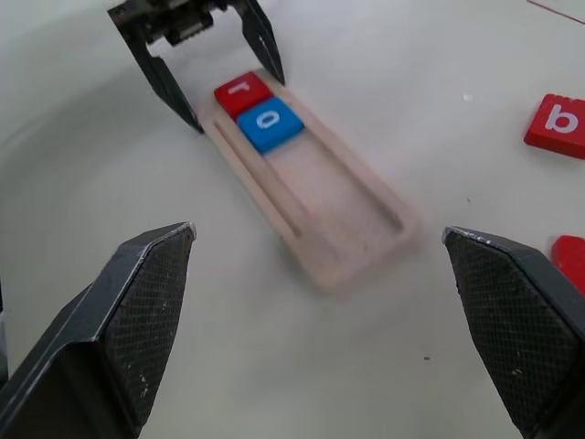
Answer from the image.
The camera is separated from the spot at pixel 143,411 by 6.7 cm.
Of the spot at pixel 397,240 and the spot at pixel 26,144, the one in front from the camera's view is the spot at pixel 397,240.
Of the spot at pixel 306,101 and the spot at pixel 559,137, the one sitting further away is the spot at pixel 306,101.
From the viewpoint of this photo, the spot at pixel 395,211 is 17.1 cm away.
